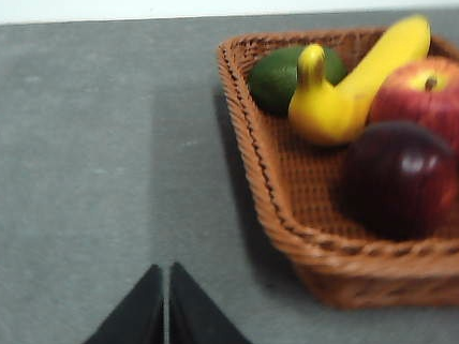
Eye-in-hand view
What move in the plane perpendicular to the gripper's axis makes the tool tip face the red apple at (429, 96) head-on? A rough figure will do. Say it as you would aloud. Right: one hundred sixty-three millimetres, up: two millimetres
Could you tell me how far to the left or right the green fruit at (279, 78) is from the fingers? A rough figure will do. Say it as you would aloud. Right: ninety millimetres
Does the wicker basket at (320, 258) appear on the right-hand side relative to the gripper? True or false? True
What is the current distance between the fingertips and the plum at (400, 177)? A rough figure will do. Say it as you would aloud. One hundred eighty-nine millimetres
